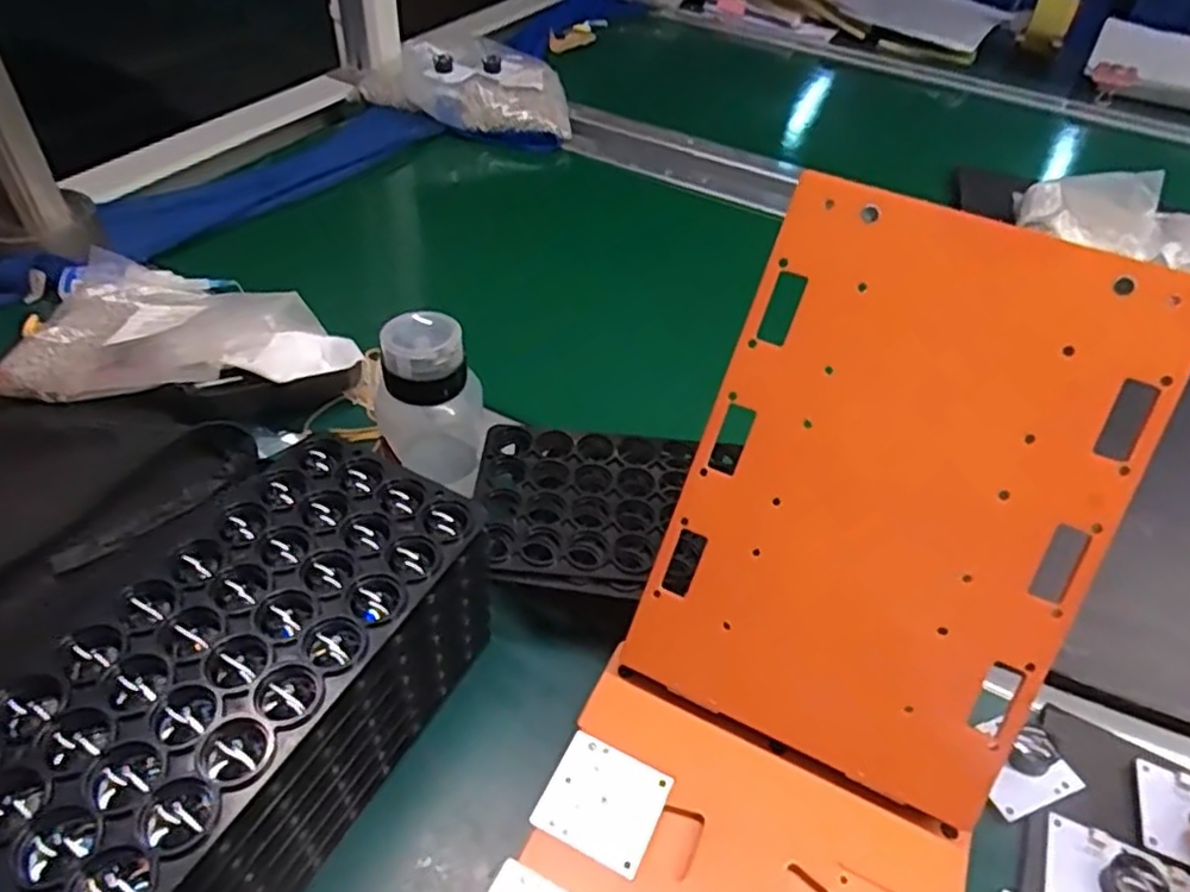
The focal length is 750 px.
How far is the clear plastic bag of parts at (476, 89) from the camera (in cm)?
87.2
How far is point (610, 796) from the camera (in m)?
0.314
